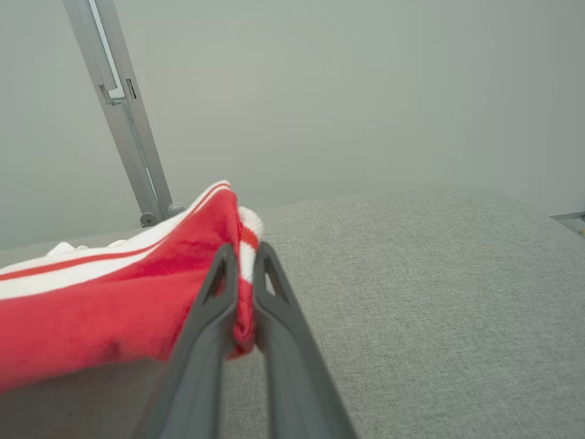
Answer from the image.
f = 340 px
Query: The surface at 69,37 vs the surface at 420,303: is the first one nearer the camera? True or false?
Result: False.
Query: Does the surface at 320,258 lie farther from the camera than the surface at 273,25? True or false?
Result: False.
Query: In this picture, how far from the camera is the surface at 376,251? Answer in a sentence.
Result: It's about 13.0 inches away.
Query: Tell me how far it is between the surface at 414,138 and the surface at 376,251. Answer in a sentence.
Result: The distance is about 18.1 inches.
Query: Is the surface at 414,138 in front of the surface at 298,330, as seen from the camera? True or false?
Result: False.
